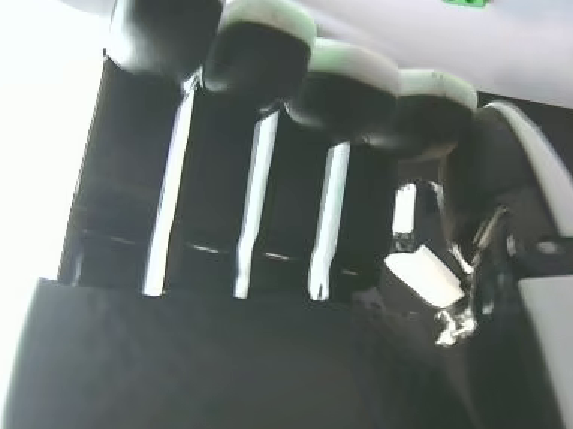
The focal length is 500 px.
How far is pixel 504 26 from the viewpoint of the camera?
1.823 feet

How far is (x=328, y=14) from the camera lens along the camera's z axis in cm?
69.2

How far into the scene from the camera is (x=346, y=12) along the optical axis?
672mm

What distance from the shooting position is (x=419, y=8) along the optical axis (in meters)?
0.584

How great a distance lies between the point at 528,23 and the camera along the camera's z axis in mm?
527

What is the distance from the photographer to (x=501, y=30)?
56.6cm
